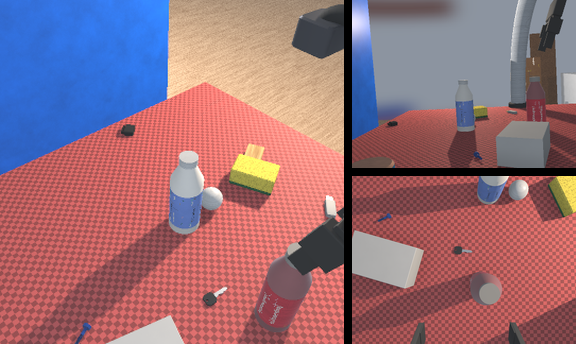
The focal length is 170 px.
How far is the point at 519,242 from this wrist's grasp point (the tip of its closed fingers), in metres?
0.287

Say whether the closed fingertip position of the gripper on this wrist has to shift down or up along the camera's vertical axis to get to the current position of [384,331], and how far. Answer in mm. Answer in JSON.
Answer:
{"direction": "down", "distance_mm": 100}

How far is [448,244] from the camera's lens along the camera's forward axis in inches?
15.93

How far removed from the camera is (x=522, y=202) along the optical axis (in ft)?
1.325

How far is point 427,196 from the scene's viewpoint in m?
0.410

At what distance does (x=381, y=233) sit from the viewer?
0.410 meters

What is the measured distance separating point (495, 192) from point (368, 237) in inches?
10.89

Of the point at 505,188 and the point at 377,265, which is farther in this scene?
the point at 505,188

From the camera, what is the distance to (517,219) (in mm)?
403

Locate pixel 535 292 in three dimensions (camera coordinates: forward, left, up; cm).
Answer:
(39.6, -16.6, -7.6)

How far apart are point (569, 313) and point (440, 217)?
376 mm

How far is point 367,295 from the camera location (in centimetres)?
40.5

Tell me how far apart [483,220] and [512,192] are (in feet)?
0.285

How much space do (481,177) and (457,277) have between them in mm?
217

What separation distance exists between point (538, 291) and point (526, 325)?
0.083 m

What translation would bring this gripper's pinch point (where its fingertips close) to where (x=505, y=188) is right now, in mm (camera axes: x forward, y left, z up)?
(237, -97, 241)

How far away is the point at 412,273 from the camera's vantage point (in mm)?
367

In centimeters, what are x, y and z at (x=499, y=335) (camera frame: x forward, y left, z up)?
(39.4, -8.4, -17.5)

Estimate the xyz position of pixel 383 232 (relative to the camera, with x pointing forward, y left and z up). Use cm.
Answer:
(41.0, 19.4, 6.6)

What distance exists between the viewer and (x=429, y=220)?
0.408m

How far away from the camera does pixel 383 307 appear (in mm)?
403

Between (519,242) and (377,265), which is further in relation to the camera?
(519,242)

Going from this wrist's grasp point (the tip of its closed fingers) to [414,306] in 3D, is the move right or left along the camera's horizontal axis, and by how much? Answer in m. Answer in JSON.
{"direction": "left", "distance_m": 0.121}

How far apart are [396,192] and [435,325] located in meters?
0.333
